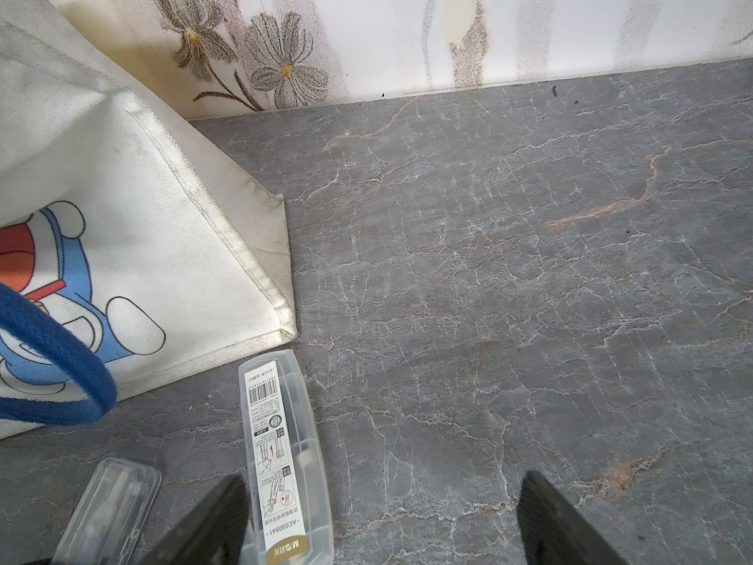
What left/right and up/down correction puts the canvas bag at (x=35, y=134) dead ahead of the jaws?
14.3 cm left and 8.1 cm up.
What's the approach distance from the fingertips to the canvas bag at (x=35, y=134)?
9.4 cm.
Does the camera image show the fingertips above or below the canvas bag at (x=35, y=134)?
Below.
